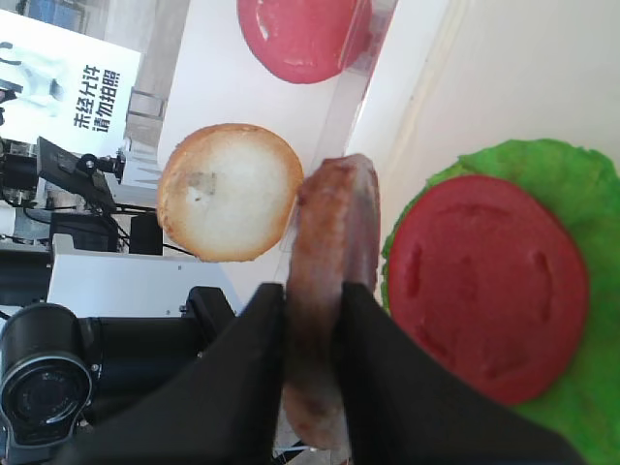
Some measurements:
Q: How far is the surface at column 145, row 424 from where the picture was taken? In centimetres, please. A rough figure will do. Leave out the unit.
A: 6
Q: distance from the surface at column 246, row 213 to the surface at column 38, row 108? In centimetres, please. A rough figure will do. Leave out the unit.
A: 271
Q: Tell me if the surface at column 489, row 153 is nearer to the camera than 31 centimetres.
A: Yes
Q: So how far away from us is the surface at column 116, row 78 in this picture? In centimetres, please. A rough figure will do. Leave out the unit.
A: 264
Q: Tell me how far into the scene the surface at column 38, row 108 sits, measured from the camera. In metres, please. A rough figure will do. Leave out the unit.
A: 2.55
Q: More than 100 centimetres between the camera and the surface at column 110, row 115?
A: Yes
